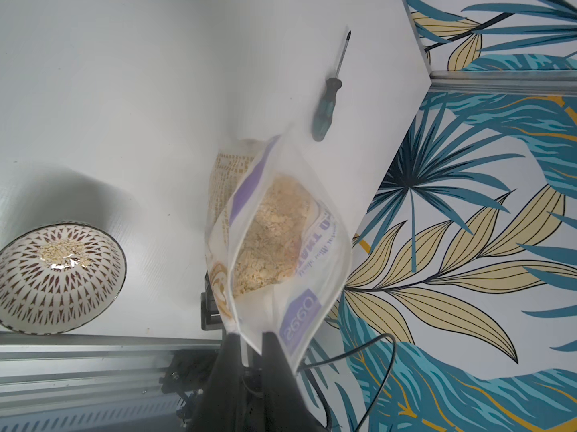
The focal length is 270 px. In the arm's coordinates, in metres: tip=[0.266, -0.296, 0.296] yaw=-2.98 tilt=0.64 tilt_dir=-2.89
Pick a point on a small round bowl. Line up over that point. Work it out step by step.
Small round bowl: pixel (53, 279)
Where the gripper would land: (99, 153)
Error right in the picture ~ -0.072 m
Error up in the picture ~ -0.117 m
Picture right, in the arm's axes = (cos(yaw), sin(yaw)) = (cos(-2.98), sin(-2.98)) = (-0.987, -0.161)
Picture up, in the arm's axes = (-sin(yaw), cos(yaw)) = (0.161, -0.987)
Move = error right * picture right + error up * picture up = -0.072 * (-0.987, -0.161) + (-0.117) * (0.161, -0.987) = (0.052, 0.127) m
Goal = tip + move = (0.266, -0.296) + (0.052, 0.127) = (0.318, -0.169) m
Distance to move = sqrt(0.052**2 + 0.127**2) = 0.137 m
Lined up already (within 0.02 m)? 0.137 >= 0.02, so no
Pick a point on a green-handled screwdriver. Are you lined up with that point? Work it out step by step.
Green-handled screwdriver: pixel (323, 115)
Where the gripper would land: (99, 153)
Error right in the picture ~ 0.341 m
Error up in the picture ~ 0.009 m
Picture right, in the arm's axes = (cos(yaw), sin(yaw)) = (cos(-2.98), sin(-2.98)) = (-0.987, -0.161)
Picture up, in the arm's axes = (-sin(yaw), cos(yaw)) = (0.161, -0.987)
Move = error right * picture right + error up * picture up = 0.341 * (-0.987, -0.161) + 0.009 * (0.161, -0.987) = (-0.335, -0.064) m
Goal = tip + move = (0.266, -0.296) + (-0.335, -0.064) = (-0.069, -0.360) m
Distance to move = sqrt((-0.335)**2 + (-0.064)**2) = 0.341 m
Lined up (within 0.02 m)? 0.341 >= 0.02, so no
